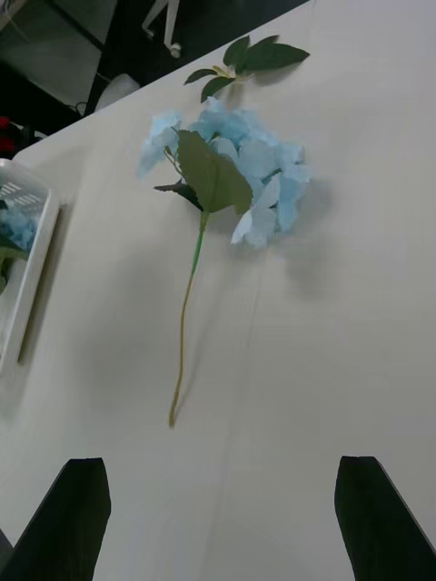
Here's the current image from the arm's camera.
- closer one (the spot at pixel (48, 211), the spot at pixel (201, 150)): the spot at pixel (201, 150)
- closer one (the spot at pixel (228, 360), the bloom at pixel (246, 159)): the bloom at pixel (246, 159)
- closer one (the spot at pixel (24, 393), the spot at pixel (285, 291)): the spot at pixel (285, 291)
- closer one (the spot at pixel (283, 547), the spot at pixel (113, 377)): the spot at pixel (283, 547)
